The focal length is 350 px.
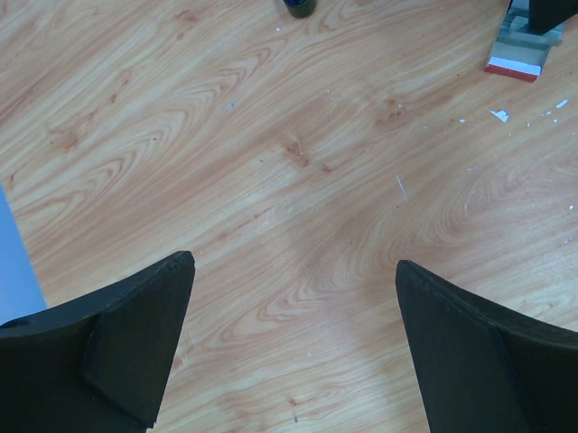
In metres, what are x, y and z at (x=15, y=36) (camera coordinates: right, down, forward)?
(-0.324, -0.213, 0.406)

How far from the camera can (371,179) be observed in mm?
299

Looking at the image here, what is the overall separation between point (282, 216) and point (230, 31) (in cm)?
18.7

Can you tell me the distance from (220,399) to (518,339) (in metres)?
0.319

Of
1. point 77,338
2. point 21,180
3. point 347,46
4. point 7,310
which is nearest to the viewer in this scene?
point 77,338

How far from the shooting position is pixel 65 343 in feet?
0.225

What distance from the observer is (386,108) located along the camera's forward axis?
29.8cm

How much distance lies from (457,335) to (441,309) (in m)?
0.011

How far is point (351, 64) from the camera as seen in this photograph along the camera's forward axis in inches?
12.07

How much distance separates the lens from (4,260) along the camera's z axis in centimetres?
38.8

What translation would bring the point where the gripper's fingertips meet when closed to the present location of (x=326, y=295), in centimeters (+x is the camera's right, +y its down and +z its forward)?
(2.8, 4.7, 15.7)

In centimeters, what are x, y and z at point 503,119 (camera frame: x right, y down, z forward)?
(16.4, -7.9, 27.5)

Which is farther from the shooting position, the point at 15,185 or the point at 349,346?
the point at 15,185

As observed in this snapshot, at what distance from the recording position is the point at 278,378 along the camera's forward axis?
315 millimetres

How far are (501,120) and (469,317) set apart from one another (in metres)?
0.247

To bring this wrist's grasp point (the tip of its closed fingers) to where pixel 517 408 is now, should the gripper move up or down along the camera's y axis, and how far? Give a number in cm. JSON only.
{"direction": "down", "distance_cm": 1.8}

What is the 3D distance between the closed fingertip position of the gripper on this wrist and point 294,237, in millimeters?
166

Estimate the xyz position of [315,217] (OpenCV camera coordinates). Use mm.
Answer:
(18, -2, 311)

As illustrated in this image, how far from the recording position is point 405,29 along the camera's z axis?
29.6 cm

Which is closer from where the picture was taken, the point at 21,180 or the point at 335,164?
the point at 335,164

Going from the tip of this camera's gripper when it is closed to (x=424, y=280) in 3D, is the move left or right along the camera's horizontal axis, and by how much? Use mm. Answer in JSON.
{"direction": "right", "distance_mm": 44}

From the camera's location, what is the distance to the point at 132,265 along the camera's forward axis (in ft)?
1.173

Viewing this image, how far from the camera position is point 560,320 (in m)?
0.261

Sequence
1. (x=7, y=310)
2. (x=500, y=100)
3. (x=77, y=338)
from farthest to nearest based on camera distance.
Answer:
(x=7, y=310), (x=500, y=100), (x=77, y=338)

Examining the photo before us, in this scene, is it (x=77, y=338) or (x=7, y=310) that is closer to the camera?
(x=77, y=338)

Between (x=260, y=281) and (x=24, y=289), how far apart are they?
0.278 m

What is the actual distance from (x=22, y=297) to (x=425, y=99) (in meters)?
0.458
